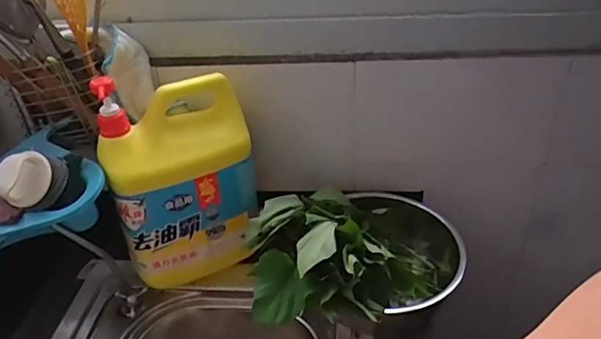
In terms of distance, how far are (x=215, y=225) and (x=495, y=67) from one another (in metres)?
0.46

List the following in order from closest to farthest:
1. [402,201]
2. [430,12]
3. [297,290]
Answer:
[297,290] → [430,12] → [402,201]

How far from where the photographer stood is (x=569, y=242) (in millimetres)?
862

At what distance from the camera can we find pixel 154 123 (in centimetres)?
65.4

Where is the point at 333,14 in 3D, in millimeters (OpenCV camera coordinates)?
(47, -219, 708)

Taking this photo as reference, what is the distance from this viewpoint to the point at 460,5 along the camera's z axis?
70.0 centimetres

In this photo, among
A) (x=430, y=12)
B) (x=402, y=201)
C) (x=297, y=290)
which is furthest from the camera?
(x=402, y=201)

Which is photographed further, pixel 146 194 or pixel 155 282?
pixel 155 282

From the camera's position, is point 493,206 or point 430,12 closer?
point 430,12

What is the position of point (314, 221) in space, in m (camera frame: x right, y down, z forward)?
(0.018, 0.067, 0.645)

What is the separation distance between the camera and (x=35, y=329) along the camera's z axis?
78.7 centimetres

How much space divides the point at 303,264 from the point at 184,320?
0.32 metres

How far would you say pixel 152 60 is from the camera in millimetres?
755

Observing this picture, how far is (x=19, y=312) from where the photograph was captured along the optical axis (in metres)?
0.77

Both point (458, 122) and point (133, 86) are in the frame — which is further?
point (458, 122)

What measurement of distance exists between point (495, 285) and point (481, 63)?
1.367ft

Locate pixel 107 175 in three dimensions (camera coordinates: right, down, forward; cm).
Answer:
(-24.9, 0.7, 64.6)

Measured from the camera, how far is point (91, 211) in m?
0.63

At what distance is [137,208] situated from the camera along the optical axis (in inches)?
26.05

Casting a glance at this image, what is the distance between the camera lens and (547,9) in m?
0.71

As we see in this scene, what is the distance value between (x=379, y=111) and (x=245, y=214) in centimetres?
27.8

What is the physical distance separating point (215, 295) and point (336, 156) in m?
0.35

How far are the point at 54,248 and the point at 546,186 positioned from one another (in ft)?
2.58
